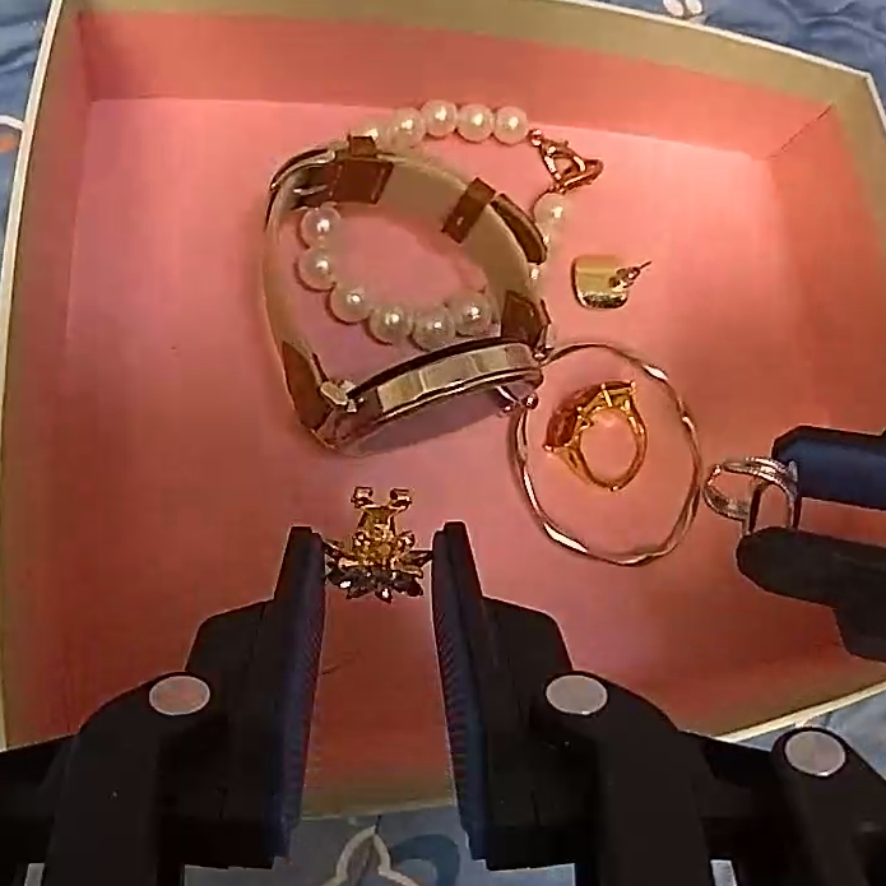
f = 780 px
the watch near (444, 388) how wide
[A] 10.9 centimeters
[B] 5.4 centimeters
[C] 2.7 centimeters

B

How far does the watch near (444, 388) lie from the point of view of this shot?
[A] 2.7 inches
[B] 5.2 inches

B

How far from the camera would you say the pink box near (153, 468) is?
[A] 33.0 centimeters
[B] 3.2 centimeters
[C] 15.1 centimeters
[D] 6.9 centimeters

C

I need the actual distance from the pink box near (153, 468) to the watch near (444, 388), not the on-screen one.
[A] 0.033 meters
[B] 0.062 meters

B

